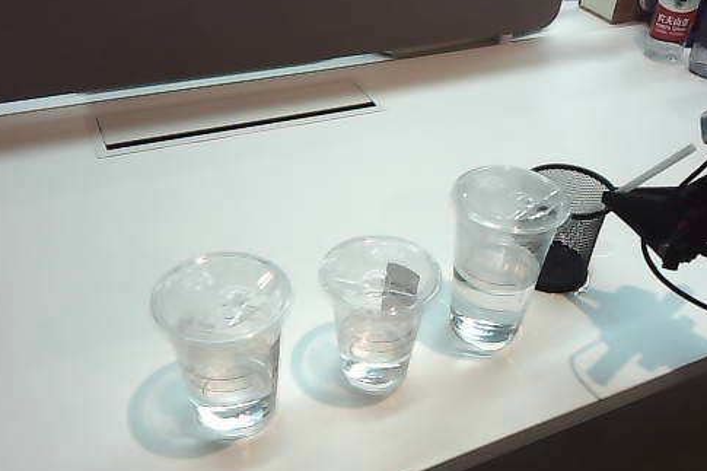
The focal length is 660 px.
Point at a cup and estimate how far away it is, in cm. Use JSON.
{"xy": [222, 305], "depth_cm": 45.7}
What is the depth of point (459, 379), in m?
0.576
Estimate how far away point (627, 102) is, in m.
1.021
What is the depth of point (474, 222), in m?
0.511
